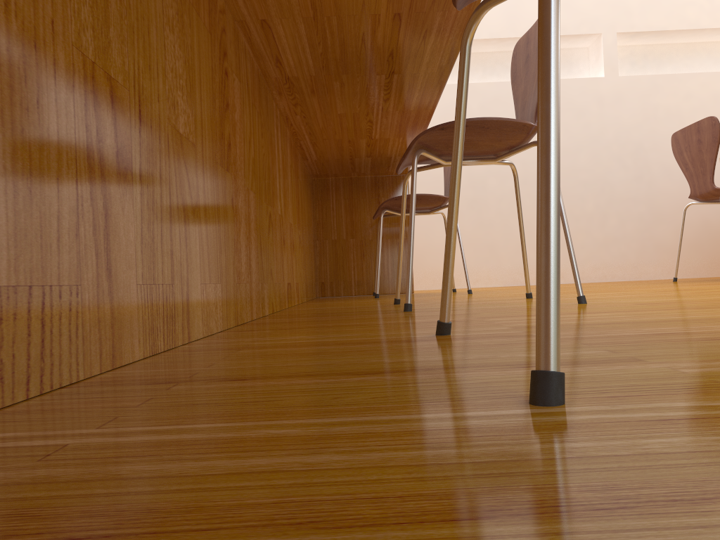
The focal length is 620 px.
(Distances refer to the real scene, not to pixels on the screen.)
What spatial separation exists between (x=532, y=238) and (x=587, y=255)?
0.34 metres

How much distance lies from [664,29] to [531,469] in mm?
4155

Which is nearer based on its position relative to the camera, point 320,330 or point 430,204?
point 320,330

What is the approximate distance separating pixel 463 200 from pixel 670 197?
3.98 feet

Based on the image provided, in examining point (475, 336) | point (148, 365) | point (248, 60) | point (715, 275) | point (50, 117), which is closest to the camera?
point (50, 117)

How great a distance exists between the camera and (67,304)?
45cm

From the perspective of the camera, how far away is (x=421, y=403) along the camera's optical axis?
1.08ft

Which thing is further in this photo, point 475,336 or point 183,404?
point 475,336

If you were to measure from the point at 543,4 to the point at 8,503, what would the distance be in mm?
345

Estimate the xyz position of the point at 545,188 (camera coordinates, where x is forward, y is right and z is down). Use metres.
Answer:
(0.33, 0.10, -0.04)

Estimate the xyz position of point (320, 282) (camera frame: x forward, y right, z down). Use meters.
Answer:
(2.89, -0.18, 0.06)

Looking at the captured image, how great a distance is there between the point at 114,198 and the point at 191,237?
0.80 feet

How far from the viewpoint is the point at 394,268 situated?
2894mm

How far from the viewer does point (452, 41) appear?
130 cm

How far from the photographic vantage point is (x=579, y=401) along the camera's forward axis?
1.03 ft

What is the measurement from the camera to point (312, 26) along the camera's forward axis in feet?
3.91

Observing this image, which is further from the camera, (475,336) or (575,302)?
(575,302)

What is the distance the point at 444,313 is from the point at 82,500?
546mm

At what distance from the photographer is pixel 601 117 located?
12.0 ft

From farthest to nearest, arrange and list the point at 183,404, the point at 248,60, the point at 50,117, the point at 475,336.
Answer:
the point at 248,60, the point at 475,336, the point at 50,117, the point at 183,404

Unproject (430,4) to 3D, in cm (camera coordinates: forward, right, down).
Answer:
(112, 13, -48)

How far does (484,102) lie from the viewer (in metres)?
3.68

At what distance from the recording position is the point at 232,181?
107 centimetres
